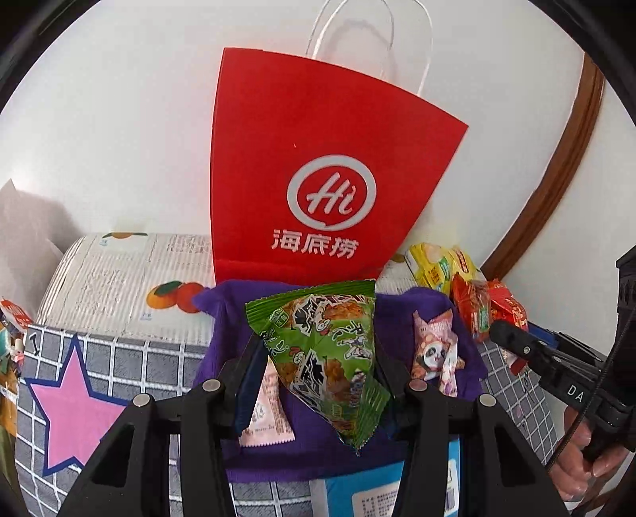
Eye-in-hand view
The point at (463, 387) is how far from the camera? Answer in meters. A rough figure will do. Around 0.27 m.
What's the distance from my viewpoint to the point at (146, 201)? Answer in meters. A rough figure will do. Looks like 0.29 m.
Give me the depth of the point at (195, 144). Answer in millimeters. Close to 253 mm.
